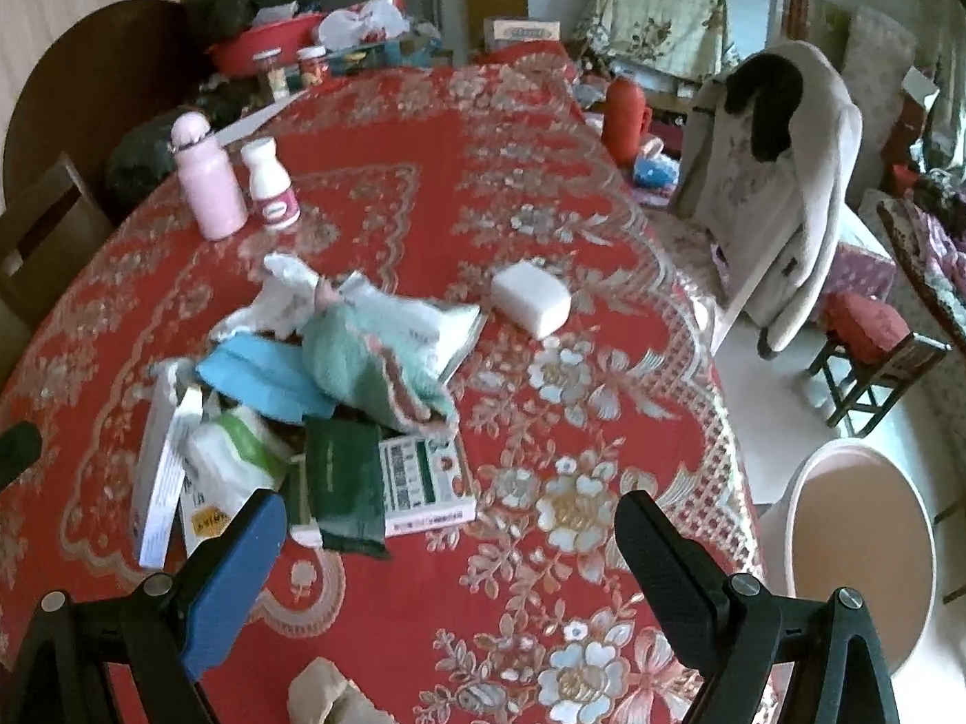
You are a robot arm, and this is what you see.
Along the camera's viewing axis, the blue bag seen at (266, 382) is 26.3 cm out.
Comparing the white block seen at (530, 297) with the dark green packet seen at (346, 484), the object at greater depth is the white block.
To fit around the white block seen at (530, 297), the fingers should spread 6.7 cm.
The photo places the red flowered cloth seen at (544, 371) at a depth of 30.7 cm.
